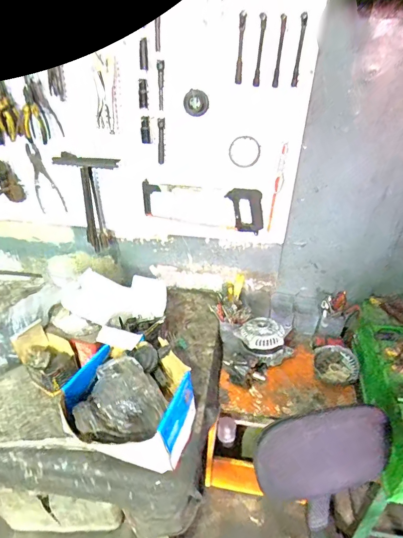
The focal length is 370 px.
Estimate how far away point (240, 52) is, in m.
0.936
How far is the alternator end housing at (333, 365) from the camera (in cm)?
122.4
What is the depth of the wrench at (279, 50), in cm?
93.4
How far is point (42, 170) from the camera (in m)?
1.238
